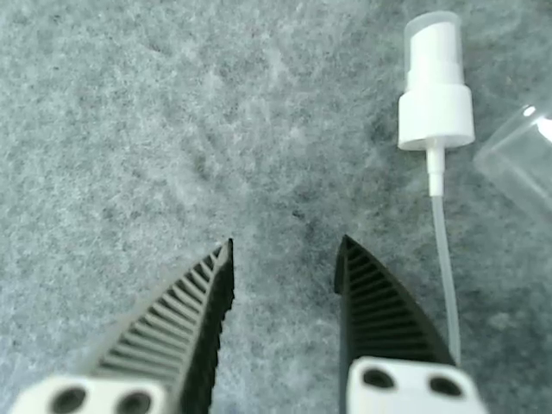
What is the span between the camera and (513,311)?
0.405ft

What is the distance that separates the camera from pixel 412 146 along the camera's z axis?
0.127m

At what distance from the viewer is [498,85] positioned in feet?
0.418

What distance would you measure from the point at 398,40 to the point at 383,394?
0.113 meters

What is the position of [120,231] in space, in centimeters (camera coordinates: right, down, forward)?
(-5.9, 0.8, 14.9)

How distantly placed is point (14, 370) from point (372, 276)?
0.147 metres

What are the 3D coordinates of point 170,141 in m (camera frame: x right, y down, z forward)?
(-0.039, -0.026, 0.147)

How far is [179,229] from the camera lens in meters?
0.145

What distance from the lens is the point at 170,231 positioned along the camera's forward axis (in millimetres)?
145

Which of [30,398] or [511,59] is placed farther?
[511,59]

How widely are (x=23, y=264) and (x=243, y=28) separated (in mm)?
126

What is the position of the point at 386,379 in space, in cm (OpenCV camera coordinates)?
(2.2, 3.3, 7.6)

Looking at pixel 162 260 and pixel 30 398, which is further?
pixel 162 260

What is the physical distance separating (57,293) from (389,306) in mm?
126

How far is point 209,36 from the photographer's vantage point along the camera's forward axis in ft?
0.478

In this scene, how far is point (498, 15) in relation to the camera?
0.421 feet

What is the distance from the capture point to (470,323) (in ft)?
0.412

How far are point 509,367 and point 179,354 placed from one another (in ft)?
0.341

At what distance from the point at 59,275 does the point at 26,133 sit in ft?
0.195

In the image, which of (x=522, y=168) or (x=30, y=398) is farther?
(x=522, y=168)

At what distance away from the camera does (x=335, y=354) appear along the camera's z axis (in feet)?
0.436
